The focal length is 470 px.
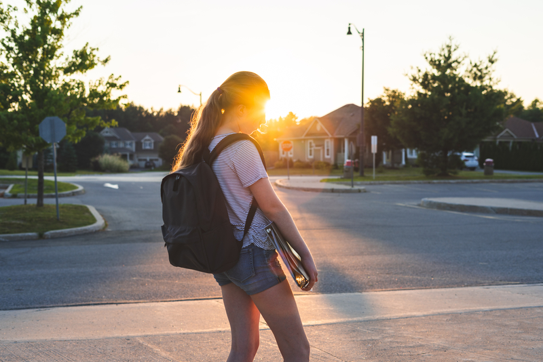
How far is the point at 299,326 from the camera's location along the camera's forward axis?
2.19 metres

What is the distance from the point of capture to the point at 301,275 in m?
2.17

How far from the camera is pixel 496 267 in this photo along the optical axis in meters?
6.62

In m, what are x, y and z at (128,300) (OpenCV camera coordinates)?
(-1.55, 1.30, 5.09)

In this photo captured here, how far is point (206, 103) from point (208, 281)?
4.01 metres

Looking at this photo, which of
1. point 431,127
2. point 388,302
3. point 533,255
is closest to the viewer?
point 388,302

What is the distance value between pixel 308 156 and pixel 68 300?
51.7 metres

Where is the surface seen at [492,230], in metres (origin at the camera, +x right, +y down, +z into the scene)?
(4.67, 1.04, 9.90)

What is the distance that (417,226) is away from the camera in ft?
34.5

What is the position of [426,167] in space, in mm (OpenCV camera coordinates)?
(10302, -879, 31109)

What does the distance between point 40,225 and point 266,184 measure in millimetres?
9812

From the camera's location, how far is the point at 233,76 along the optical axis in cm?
223

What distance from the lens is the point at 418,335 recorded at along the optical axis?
12.7ft

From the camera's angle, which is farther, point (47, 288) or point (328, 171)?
point (328, 171)

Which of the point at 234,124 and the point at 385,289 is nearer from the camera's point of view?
the point at 234,124

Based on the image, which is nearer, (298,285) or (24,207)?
(298,285)

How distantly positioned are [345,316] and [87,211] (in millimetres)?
10259

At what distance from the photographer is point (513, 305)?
15.6 ft

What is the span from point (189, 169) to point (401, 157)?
53.0 m

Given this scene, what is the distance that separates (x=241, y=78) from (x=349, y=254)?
5.77m

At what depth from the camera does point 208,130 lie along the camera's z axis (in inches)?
85.9

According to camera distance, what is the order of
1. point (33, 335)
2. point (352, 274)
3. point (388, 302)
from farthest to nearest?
point (352, 274), point (388, 302), point (33, 335)

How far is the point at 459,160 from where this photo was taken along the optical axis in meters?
30.8
